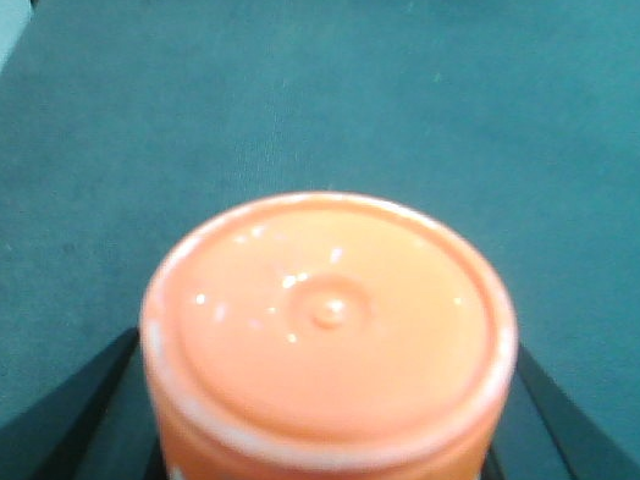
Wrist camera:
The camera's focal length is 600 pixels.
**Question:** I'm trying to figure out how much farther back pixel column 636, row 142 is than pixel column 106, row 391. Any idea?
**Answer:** 17.4 inches.

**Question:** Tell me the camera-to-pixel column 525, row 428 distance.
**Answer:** 3.3 inches.

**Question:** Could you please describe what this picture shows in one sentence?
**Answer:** A close-up view shows a shiny, round orange object with a small raised bump in the middle of its top, in front of a dark teal surface.

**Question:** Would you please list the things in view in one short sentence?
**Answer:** There is a round orange plastic-looking object, a dark teal surface, and dark shapes at the lower left and right that may be gripper fingers or shadows.

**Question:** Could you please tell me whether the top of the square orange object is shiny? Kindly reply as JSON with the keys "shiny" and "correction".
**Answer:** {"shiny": true, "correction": "The orange object is round, not square."}

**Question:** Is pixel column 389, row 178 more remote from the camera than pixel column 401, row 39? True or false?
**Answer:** False.

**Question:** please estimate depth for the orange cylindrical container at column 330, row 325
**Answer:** 3.1 inches.

